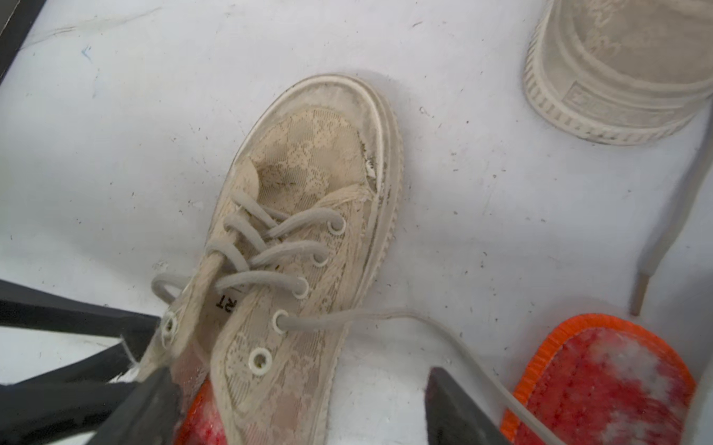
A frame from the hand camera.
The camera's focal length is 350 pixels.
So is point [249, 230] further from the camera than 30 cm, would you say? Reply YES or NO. NO.
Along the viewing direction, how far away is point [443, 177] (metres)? 0.217 m.
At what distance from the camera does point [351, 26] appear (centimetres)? 24.9 cm.
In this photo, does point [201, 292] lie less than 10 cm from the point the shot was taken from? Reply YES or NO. NO.
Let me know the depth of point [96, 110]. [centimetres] 26.8 cm.
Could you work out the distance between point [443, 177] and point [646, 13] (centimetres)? 10.5 cm.
